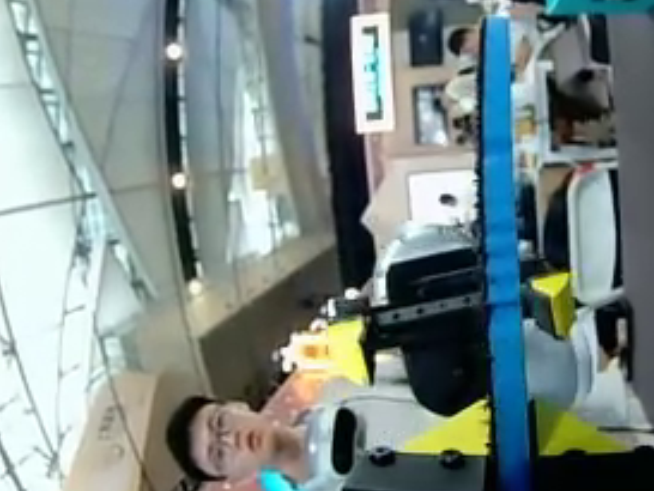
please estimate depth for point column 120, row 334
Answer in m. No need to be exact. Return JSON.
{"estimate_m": 5.2}

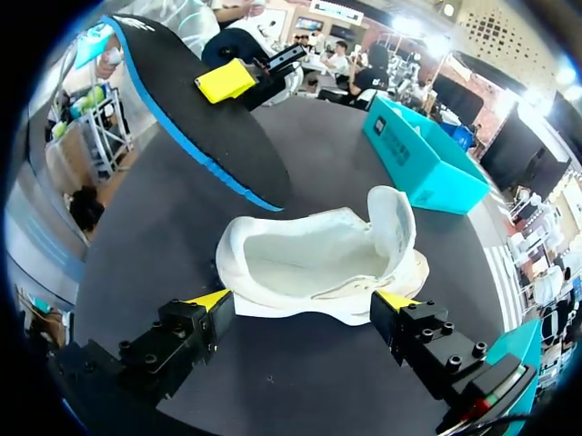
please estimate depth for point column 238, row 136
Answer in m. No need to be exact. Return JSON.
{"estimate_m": 0.1}

